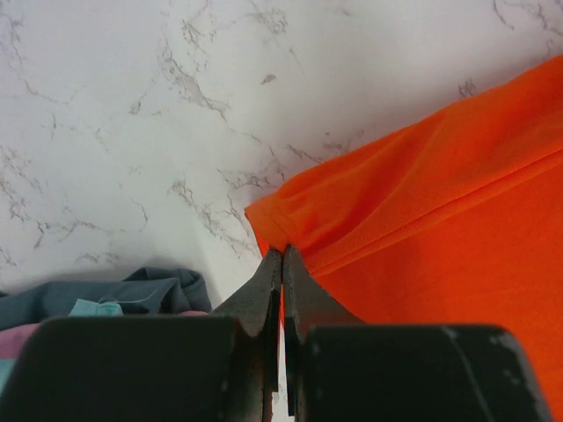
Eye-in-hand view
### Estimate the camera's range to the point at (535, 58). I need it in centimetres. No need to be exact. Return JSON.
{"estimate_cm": 25}

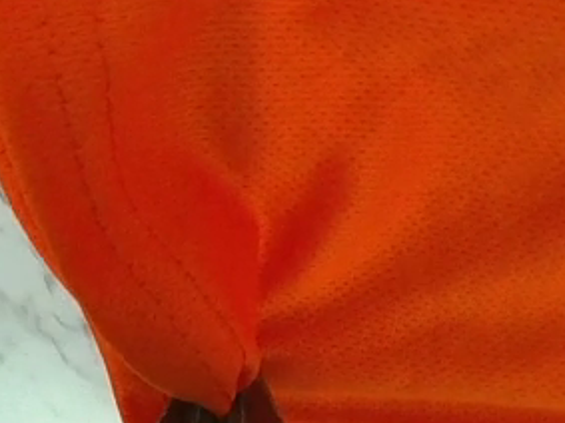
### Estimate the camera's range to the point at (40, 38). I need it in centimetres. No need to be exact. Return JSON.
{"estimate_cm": 12}

